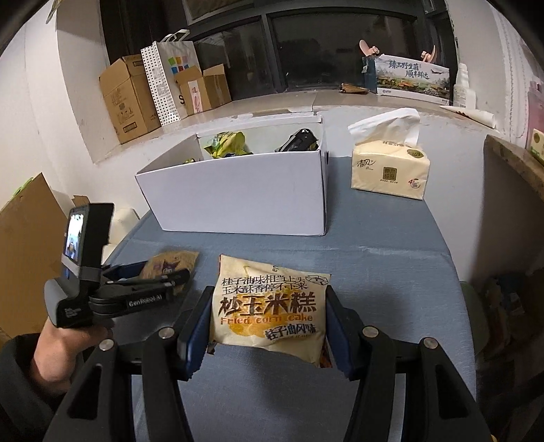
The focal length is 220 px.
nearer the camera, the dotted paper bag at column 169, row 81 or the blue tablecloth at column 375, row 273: the blue tablecloth
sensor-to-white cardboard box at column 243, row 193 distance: 10.5 in
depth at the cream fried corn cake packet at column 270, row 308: 3.5 in
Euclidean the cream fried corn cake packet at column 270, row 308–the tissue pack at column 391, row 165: 12.2 in
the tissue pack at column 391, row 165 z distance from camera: 11.7 in
